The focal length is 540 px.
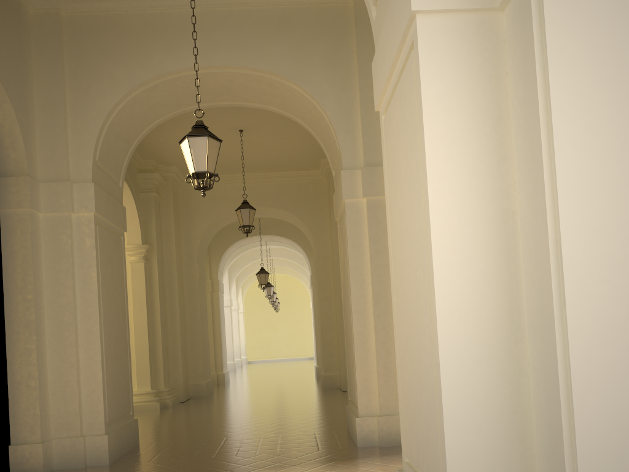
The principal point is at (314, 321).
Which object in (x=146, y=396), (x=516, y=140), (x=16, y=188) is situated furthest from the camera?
(x=146, y=396)

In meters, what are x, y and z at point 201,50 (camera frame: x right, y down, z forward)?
(-1.63, -3.93, 7.80)

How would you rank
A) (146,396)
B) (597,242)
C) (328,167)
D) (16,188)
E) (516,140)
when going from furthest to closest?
(328,167) → (146,396) → (16,188) → (516,140) → (597,242)

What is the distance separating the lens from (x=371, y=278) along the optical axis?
770 cm

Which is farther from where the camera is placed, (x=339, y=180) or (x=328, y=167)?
(x=328, y=167)

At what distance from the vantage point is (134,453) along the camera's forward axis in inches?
325

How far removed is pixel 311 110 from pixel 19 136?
162 inches

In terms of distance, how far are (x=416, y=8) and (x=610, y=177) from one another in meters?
1.54

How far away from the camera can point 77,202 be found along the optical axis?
7621mm

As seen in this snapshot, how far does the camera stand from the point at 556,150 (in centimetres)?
293

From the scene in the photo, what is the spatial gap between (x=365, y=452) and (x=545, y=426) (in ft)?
14.4

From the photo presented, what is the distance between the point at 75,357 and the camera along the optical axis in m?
7.50

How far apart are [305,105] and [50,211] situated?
4.08 meters

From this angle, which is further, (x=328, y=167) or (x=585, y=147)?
(x=328, y=167)

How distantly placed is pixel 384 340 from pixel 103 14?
6.19 metres

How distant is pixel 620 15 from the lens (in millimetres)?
2963

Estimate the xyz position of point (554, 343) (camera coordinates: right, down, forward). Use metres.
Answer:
(1.32, 0.12, 2.95)

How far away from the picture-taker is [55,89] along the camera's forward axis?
7.60 metres

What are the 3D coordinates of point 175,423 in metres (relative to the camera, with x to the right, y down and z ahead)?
(-2.87, 2.10, 11.08)

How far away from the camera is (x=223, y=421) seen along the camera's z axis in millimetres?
11003

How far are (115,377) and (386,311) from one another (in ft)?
13.7

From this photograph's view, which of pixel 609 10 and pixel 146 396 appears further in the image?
pixel 146 396

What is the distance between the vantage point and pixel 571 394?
2.90 metres
